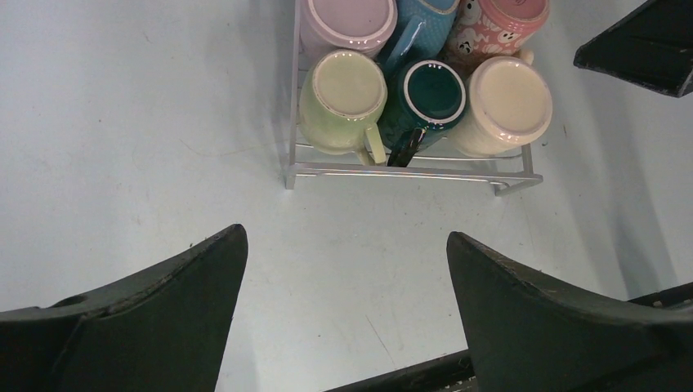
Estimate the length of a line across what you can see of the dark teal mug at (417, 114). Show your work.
True span ≈ 8.2 cm
Opposite edges: (390, 79), (438, 140)
Span in pixels = sqrt((438 - 390)^2 + (140 - 79)^2) = 78 px
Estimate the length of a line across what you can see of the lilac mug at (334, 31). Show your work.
True span ≈ 10.0 cm
Opposite edges: (300, 31), (393, 31)
Span in pixels = 393 - 300 = 93 px
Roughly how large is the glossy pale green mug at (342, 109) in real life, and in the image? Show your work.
True span ≈ 10.9 cm
Opposite edges: (341, 154), (344, 50)
Span in pixels = sqrt((344 - 341)^2 + (154 - 50)^2) = 104 px
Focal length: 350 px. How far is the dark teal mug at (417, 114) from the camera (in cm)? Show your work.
Depth = focal length * true span / span in pixels = 350 * 8.2 / 78 = 36.8 cm
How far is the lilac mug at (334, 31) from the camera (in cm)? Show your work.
Depth = focal length * true span / span in pixels = 350 * 10.0 / 93 = 37.6 cm
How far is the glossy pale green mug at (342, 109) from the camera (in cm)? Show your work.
Depth = focal length * true span / span in pixels = 350 * 10.9 / 104 = 36.7 cm
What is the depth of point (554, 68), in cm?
56.1
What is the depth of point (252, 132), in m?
0.448
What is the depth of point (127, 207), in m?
0.404
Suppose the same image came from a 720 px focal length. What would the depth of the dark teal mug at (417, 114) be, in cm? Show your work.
Depth = focal length * true span / span in pixels = 720 * 8.2 / 78 = 75.7 cm
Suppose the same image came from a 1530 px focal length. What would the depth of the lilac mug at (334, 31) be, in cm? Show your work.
Depth = focal length * true span / span in pixels = 1530 * 10.0 / 93 = 164.5 cm
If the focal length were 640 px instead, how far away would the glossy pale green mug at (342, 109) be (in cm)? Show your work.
Depth = focal length * true span / span in pixels = 640 * 10.9 / 104 = 67.1 cm
